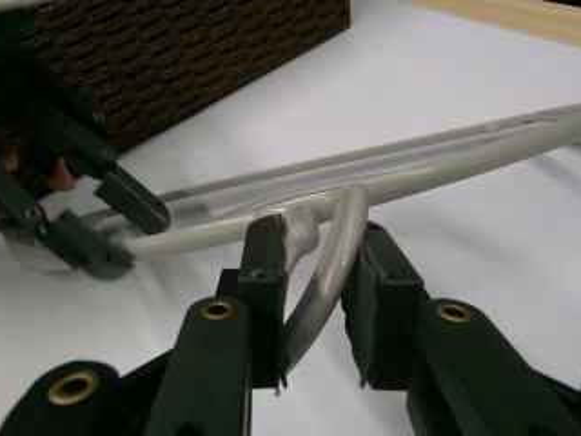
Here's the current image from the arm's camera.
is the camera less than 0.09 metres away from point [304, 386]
nope

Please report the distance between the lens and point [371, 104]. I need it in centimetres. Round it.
31 centimetres

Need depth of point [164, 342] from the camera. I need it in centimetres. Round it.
21 centimetres

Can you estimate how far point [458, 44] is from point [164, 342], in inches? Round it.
13 inches

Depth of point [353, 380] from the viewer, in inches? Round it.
7 inches

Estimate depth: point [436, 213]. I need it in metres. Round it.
0.23 metres

